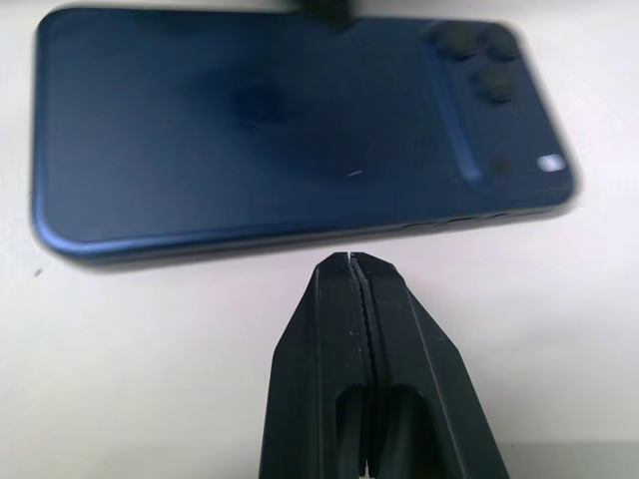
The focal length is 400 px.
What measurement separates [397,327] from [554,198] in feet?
0.317

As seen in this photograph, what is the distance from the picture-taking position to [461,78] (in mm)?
136

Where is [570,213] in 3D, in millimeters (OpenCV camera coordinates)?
(88, -9, 134)

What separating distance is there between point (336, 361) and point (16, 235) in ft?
0.287

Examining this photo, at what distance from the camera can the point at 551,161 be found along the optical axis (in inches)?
5.30

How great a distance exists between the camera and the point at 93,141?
10.2 cm

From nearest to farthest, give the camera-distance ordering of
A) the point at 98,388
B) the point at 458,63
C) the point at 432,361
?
the point at 432,361 → the point at 98,388 → the point at 458,63

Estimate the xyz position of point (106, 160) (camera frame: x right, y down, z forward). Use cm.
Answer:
(-5.4, -2.0, 10.1)

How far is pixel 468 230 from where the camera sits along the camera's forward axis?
123 millimetres

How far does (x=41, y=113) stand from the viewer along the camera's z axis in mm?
101

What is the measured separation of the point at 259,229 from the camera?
10.3cm

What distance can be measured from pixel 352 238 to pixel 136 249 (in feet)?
0.188

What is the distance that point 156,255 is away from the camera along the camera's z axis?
9.9 cm

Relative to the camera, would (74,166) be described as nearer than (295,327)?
No

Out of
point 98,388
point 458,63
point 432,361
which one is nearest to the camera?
point 432,361

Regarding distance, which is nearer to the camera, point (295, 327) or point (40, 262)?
point (295, 327)

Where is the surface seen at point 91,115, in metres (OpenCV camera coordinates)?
(-0.059, -0.033, 0.104)

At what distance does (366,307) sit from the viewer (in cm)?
6.9

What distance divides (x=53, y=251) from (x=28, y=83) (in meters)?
0.050

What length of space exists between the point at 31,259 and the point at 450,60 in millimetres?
142

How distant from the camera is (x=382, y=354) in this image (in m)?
0.062

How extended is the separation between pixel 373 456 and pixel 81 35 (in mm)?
128

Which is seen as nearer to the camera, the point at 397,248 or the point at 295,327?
the point at 295,327
